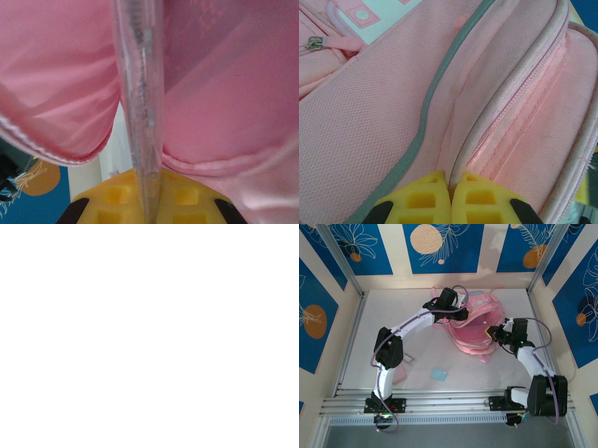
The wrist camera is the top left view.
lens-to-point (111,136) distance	63.7 centimetres
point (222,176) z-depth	16.9 centimetres
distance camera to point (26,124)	12.9 centimetres
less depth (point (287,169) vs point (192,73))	point (287,169)
